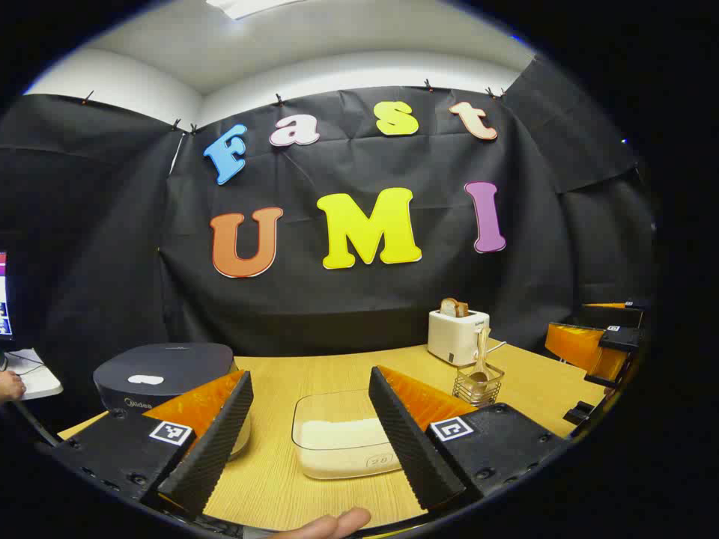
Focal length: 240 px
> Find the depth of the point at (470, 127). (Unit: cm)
76.0 cm or so.
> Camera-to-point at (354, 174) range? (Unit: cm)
Close to 79.7 cm.
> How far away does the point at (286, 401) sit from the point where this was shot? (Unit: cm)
Looks like 44.3 cm.
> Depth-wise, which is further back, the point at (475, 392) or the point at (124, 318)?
The point at (124, 318) lies farther out.
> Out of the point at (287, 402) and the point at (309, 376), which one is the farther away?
That's the point at (309, 376).
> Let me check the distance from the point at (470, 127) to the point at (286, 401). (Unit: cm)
My estimate is 125.1 cm.
